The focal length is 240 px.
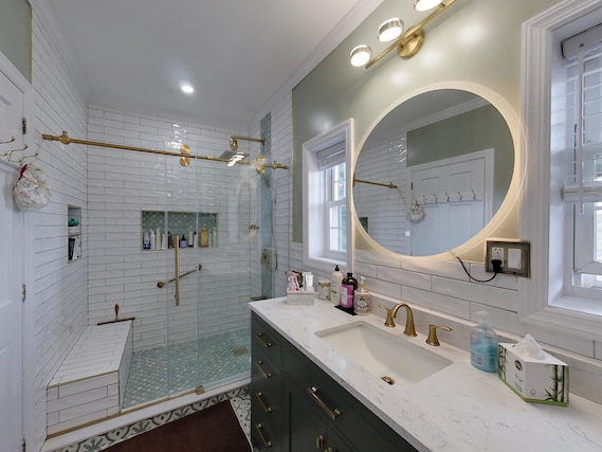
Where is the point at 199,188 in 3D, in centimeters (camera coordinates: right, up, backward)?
(-102, 37, -231)

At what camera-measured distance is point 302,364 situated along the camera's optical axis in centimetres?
101

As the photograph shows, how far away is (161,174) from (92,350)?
6.13 feet

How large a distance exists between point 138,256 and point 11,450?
1.75 meters

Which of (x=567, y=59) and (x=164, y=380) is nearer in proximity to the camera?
(x=567, y=59)

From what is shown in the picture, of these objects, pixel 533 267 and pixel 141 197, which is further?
pixel 141 197

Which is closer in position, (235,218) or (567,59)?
(567,59)

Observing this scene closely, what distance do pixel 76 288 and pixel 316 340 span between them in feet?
7.89

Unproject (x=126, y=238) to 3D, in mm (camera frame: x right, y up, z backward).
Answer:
(-1994, -144, -2589)

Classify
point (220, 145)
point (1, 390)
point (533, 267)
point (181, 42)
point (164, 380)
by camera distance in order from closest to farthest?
point (533, 267)
point (1, 390)
point (181, 42)
point (164, 380)
point (220, 145)

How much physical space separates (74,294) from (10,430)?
1.15 meters

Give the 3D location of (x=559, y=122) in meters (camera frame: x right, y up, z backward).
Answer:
(0.84, 0.34, -0.83)

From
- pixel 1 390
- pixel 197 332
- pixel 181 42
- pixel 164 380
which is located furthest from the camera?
pixel 197 332

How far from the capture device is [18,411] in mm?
1204

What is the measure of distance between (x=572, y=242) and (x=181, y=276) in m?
2.94

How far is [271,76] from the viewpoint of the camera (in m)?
2.16

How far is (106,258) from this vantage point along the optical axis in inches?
98.2

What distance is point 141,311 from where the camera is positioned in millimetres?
2632

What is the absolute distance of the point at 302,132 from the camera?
2068 mm

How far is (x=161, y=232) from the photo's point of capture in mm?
2803

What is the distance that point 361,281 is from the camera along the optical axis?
4.68 ft

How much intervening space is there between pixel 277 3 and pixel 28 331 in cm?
242

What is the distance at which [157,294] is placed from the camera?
2.73 meters
